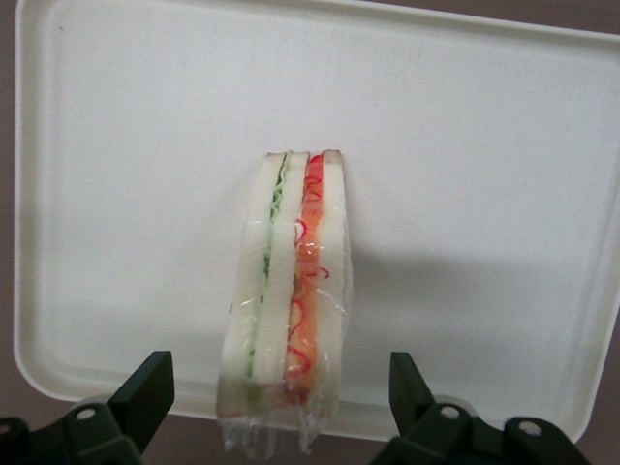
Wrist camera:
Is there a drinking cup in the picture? No, there is no drinking cup in view.
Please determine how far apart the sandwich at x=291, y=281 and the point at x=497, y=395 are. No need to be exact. ~18 centimetres
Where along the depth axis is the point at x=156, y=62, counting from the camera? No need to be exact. ~22 centimetres
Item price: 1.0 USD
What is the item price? 1.0 USD
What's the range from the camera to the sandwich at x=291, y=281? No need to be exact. ~17 centimetres
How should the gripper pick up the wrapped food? Close the jaws gently on its two long sides so that the soft bread isn't crushed.
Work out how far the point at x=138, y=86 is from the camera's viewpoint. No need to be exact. ~23 centimetres
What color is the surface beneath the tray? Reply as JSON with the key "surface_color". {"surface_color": "brown"}
